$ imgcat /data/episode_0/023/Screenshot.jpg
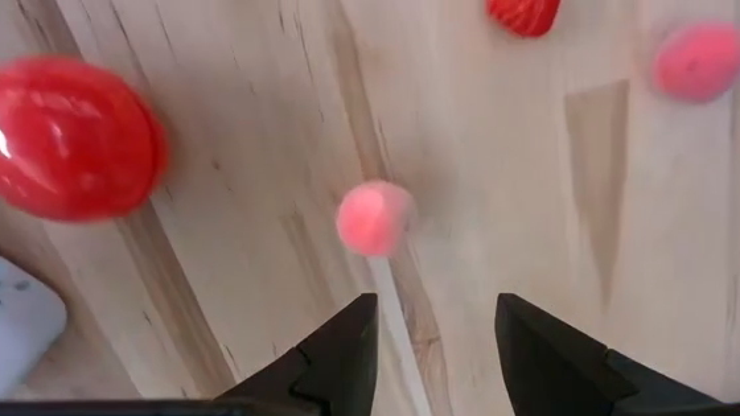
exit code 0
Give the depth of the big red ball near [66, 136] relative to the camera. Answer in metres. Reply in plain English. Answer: It's roughly 0.130m from the lens.
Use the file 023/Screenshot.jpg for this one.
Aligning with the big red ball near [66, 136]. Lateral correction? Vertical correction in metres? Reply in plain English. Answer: About 0.115m left and 0.041m up.
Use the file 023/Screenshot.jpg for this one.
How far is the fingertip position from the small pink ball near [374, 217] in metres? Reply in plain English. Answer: I'd put it at 0.068m.
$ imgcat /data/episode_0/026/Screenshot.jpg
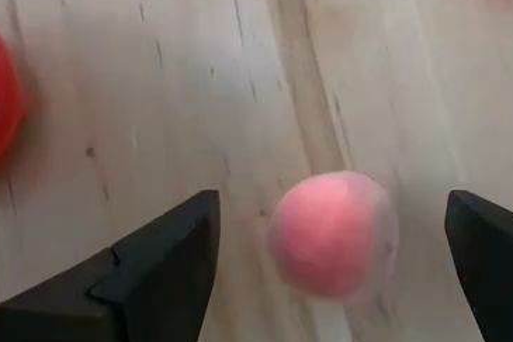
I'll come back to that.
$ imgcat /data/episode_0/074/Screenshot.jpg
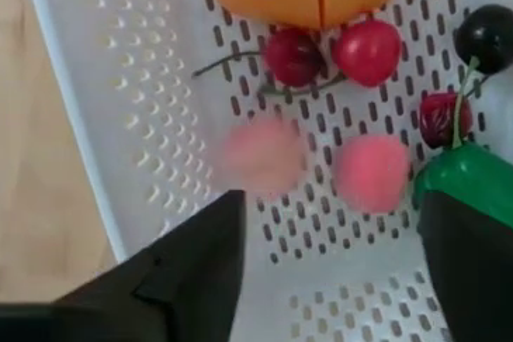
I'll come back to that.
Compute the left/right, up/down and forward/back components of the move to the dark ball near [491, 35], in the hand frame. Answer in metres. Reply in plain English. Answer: It needs 0.059m right, 0.033m up and 0.072m forward.
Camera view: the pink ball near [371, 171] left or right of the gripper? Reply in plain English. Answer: The pink ball near [371, 171]? right.
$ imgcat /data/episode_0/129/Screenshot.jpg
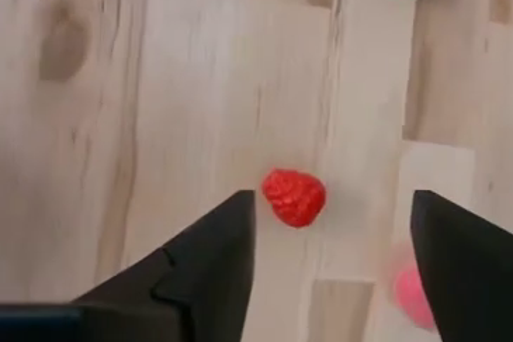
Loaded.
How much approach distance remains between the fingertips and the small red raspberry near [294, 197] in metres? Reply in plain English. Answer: About 0.074m along the axis.
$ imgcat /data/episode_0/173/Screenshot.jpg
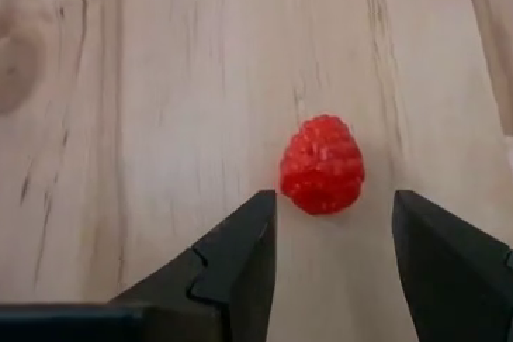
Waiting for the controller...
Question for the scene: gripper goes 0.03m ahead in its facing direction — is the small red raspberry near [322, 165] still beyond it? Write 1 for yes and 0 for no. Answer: 0
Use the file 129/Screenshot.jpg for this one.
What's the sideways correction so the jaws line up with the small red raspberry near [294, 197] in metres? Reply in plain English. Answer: 0.013m left, approximately.
